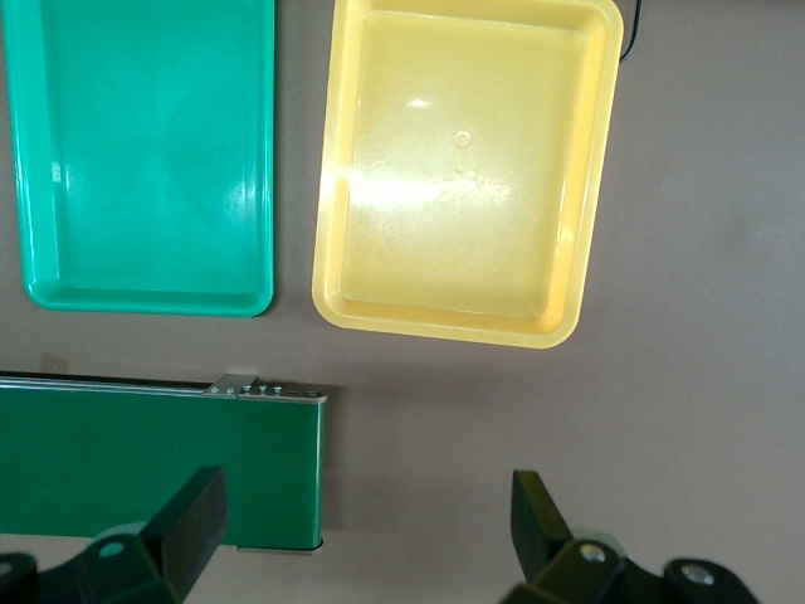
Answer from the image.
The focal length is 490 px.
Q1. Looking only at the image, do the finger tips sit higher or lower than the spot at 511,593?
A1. higher

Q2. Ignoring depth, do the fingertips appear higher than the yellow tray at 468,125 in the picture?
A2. no

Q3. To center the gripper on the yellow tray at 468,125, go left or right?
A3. right

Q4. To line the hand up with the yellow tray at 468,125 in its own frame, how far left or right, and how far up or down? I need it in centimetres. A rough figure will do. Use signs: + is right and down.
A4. 8, -20

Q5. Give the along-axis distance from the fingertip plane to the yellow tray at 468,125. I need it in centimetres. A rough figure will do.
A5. 34

